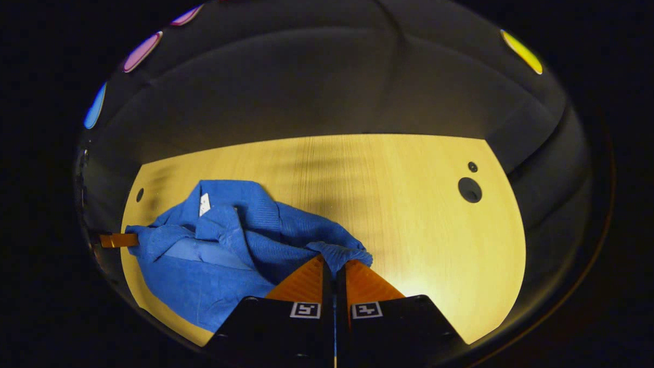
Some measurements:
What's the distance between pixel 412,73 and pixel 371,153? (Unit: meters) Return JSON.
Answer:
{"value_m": 0.166}
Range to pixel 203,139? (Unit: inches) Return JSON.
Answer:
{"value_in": 11.3}
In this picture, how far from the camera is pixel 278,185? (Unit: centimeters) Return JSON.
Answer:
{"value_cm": 27.3}
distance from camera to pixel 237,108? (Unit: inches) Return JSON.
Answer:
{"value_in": 8.7}
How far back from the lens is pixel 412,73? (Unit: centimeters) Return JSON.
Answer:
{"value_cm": 15.9}
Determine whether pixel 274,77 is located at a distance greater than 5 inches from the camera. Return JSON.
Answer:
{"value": true}
